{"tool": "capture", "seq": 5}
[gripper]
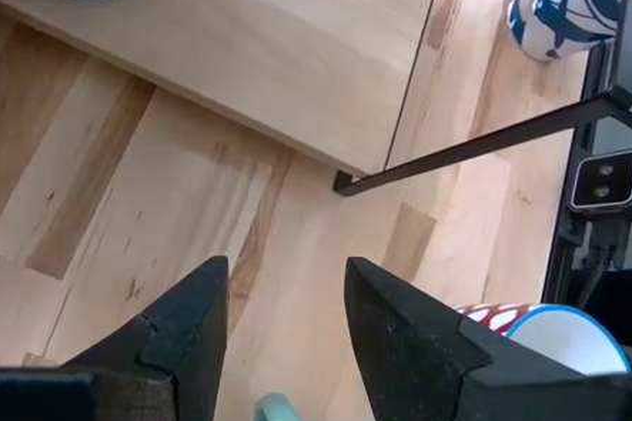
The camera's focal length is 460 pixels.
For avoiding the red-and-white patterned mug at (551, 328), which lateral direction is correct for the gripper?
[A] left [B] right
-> A
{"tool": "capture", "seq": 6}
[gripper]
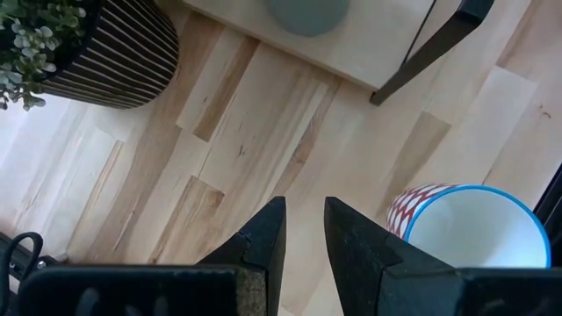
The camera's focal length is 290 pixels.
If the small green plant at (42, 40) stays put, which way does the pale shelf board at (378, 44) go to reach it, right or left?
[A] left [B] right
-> A
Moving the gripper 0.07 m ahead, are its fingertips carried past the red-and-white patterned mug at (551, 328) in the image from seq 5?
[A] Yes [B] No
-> B
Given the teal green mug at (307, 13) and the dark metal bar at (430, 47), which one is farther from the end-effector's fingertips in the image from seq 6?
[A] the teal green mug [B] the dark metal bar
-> A
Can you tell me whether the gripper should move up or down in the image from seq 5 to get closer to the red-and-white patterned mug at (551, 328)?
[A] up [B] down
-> B
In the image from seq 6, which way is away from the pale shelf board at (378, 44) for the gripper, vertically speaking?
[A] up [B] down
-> B
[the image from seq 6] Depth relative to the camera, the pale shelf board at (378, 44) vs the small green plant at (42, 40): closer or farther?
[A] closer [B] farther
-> B
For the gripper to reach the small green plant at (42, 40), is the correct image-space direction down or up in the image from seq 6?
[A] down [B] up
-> B
